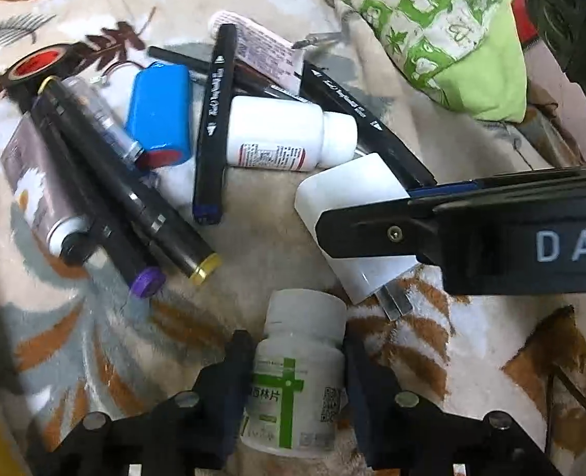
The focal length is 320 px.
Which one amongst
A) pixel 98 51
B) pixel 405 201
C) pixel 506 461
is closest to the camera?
pixel 506 461

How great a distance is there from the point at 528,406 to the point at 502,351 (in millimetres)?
42

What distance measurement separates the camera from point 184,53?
19.0 centimetres

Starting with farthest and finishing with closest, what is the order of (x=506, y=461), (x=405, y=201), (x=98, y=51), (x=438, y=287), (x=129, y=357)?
(x=98, y=51) > (x=438, y=287) > (x=129, y=357) > (x=405, y=201) > (x=506, y=461)

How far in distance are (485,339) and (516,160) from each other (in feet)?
0.533

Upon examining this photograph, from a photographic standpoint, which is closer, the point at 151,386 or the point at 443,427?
the point at 443,427

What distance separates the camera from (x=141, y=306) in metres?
0.119

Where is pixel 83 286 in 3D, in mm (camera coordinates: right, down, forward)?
(-92, 20, 117)

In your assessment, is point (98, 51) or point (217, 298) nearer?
point (217, 298)

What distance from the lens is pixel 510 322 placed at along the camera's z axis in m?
0.146

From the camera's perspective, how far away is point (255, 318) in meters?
0.127

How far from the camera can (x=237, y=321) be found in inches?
4.91

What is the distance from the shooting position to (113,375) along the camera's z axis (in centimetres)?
10.5

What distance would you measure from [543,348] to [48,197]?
279mm

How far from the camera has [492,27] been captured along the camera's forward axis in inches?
7.38

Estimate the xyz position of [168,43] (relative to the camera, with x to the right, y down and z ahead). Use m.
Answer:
(-0.092, -0.147, 0.193)

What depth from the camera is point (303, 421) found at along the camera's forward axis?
8.8 centimetres

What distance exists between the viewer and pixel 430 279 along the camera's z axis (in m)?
0.134

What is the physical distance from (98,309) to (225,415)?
3.18 inches

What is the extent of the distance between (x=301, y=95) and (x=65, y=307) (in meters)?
0.173

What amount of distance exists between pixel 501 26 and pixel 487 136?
113mm

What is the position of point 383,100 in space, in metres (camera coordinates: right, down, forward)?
(0.057, -0.088, 0.185)

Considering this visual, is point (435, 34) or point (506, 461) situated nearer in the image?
point (506, 461)
